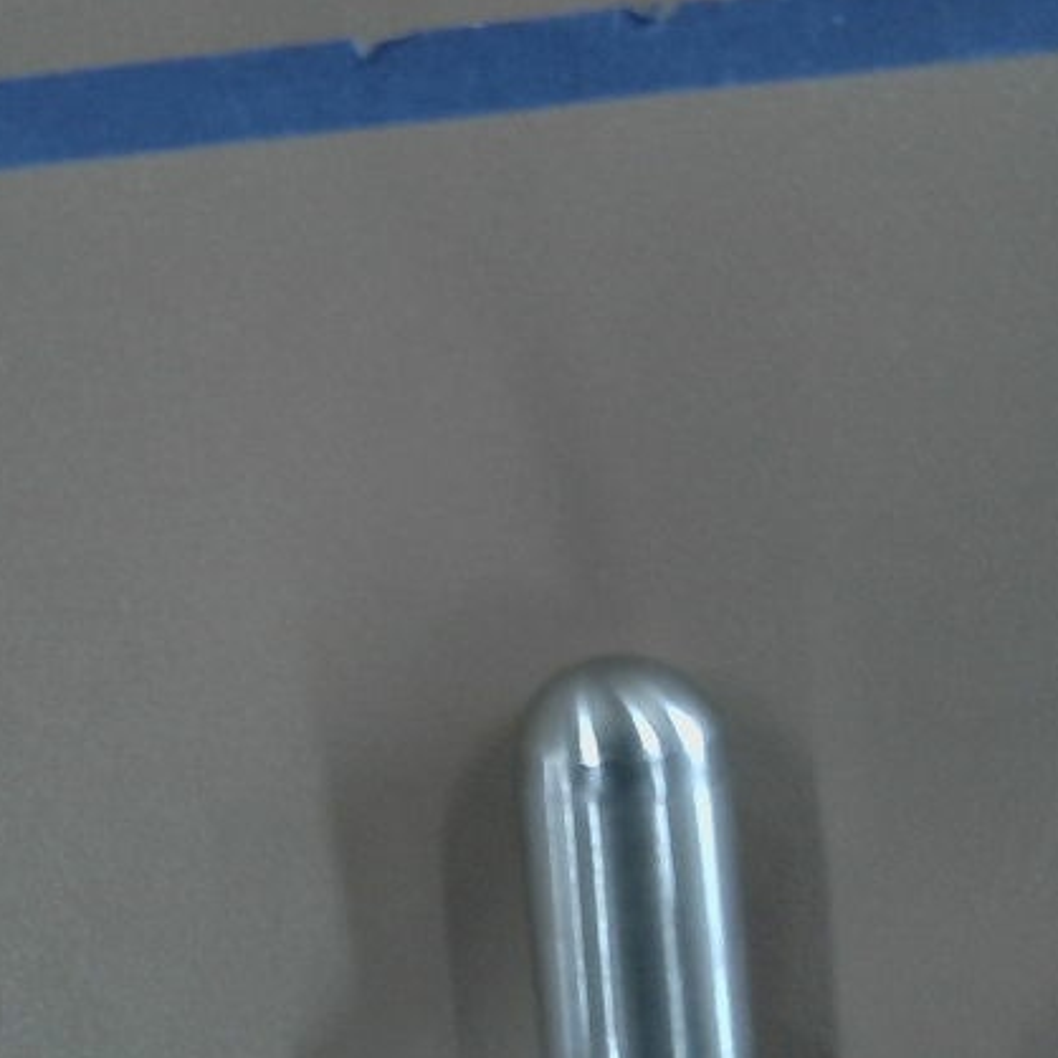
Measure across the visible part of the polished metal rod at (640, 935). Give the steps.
Actual size ≈ 2.4 cm
Edge pixels: (537, 943), (739, 928)
Size in pixels = sqrt((739 - 537)^2 + (943 - 928)^2) = 203 px
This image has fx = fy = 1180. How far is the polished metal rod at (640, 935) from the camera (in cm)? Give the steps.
Depth = focal length * actual size / size in pixels = 1180 * 2.4 / 203 = 14.0 cm
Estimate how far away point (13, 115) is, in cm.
13.4
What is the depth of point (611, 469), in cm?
14.2
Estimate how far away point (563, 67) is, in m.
0.134
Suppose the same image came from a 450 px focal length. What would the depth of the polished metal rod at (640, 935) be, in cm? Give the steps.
Depth = focal length * actual size / size in pixels = 450 * 2.4 / 203 = 5.3 cm
